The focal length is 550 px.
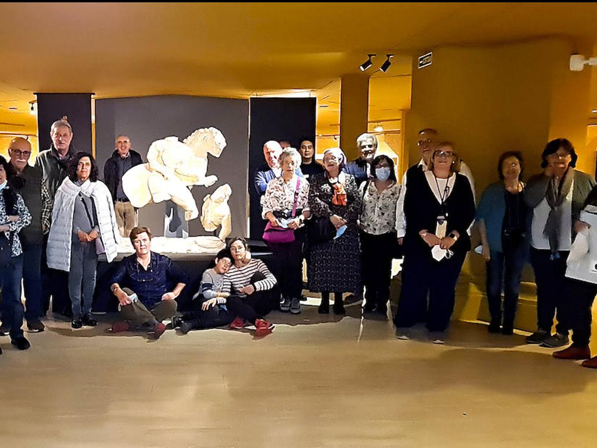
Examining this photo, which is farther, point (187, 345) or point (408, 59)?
point (408, 59)

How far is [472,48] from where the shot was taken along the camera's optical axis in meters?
4.23

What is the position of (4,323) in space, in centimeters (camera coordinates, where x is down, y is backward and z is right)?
(70, -387, -209)

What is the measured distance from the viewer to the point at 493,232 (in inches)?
153

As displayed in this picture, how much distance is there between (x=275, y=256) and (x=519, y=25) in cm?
245

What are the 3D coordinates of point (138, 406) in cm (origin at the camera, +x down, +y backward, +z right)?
(90, -268, -79)

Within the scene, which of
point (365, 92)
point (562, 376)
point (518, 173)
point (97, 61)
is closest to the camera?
point (97, 61)

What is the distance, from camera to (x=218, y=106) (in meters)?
5.94

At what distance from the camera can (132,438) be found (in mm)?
2366

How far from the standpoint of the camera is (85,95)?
214 inches

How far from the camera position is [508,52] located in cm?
415

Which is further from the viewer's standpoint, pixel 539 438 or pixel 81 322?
pixel 81 322

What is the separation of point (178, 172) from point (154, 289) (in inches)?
60.4

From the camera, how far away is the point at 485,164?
4.31m

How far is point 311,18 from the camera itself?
1.42 m

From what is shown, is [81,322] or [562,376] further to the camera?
[81,322]

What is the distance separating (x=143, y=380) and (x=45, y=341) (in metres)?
1.10

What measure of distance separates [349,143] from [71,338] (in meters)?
3.65

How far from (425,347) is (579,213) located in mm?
1277

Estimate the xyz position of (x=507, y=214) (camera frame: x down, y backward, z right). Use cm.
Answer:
(-7, -385, 145)

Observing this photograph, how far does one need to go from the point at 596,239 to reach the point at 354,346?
5.26 ft

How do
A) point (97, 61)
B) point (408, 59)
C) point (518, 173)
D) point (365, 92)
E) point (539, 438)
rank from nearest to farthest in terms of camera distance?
point (97, 61)
point (539, 438)
point (518, 173)
point (408, 59)
point (365, 92)

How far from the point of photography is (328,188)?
4.20 m
